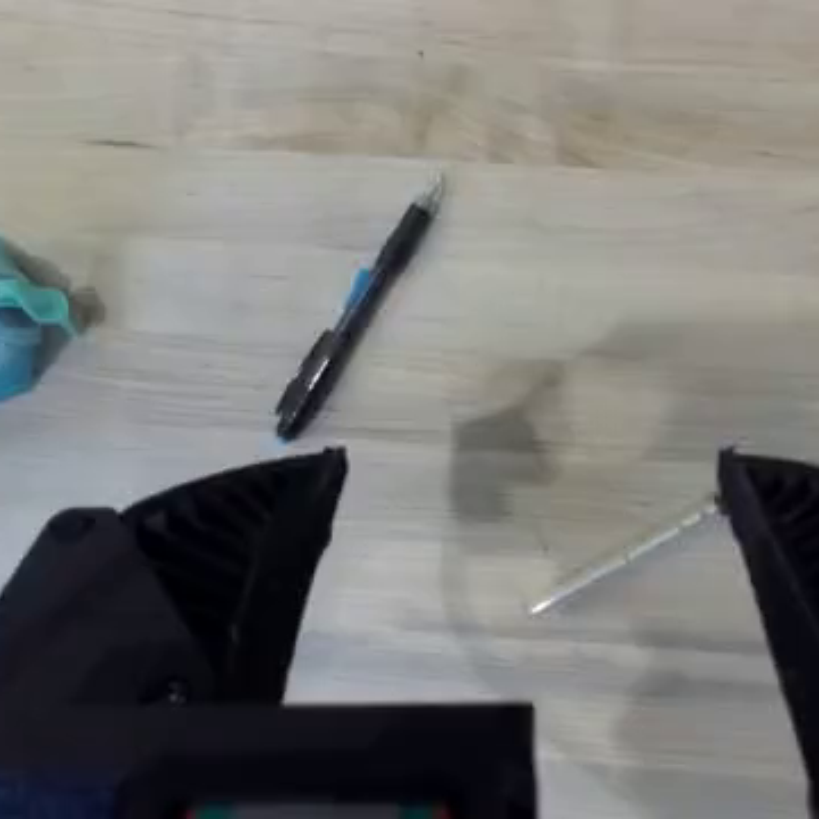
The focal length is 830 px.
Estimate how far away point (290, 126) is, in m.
0.403
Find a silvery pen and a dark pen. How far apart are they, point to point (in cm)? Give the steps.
Silvery pen: at (626, 558), depth ~ 39.5 cm
Dark pen: at (356, 312), depth ~ 39.5 cm
Gap in the image plane ~ 17.3 cm
Depth gap = 39.5 - 39.5 = 0.0 cm
Distance = sqrt(gap in the image plane**2 + depth gap**2) = sqrt(17.3**2 + 0.0**2) = 17.3 cm
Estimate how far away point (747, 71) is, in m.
0.393
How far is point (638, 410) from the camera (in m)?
0.395
